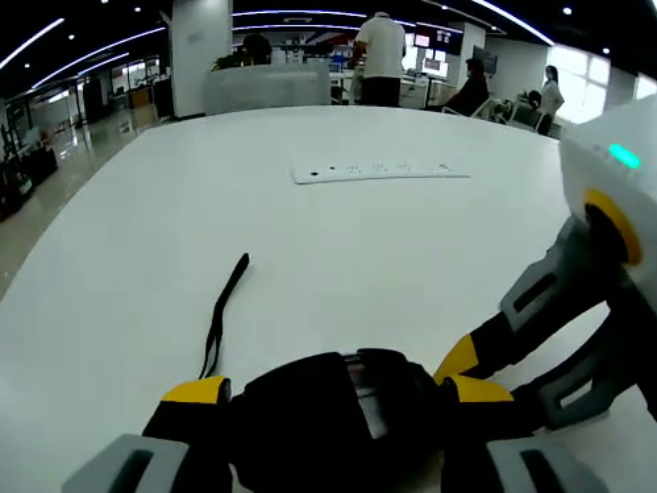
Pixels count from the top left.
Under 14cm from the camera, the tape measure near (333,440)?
Yes.
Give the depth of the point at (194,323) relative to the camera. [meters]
0.184
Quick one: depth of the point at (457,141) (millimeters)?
617
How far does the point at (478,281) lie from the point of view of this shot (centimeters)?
22.6
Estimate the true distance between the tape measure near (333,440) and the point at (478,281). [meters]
0.214
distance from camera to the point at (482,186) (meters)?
0.400
